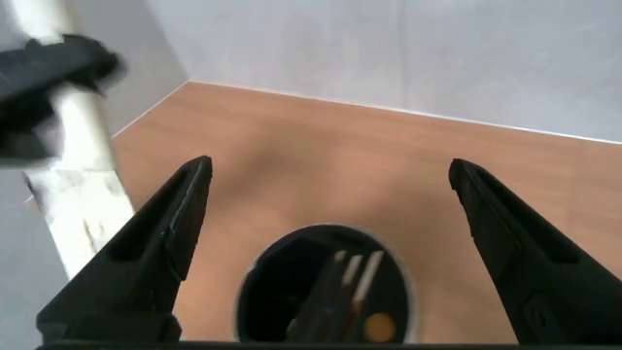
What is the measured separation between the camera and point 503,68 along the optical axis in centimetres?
52.6

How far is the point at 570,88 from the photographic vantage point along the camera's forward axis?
495 mm

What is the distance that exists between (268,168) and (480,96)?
441mm

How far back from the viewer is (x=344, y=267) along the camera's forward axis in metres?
0.275

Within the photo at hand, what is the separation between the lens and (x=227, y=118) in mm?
907

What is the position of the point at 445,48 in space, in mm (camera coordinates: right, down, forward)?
(234, -218, 553)

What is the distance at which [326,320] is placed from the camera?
0.246m

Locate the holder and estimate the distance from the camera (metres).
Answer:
(326, 287), 0.267 metres

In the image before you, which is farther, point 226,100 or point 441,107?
point 226,100

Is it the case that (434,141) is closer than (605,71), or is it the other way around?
(605,71)

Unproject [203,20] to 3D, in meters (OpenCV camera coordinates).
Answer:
(-0.285, -0.406, 0.847)

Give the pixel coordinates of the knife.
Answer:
(83, 194)

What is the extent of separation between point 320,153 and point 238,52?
38.6 cm

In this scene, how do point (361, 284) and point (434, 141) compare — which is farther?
point (434, 141)

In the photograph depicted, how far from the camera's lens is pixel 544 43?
470 mm

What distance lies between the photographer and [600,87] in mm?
474

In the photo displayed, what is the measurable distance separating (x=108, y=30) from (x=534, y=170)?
1.045 meters

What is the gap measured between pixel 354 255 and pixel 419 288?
21.5 cm

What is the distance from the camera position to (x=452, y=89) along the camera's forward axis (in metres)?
0.602
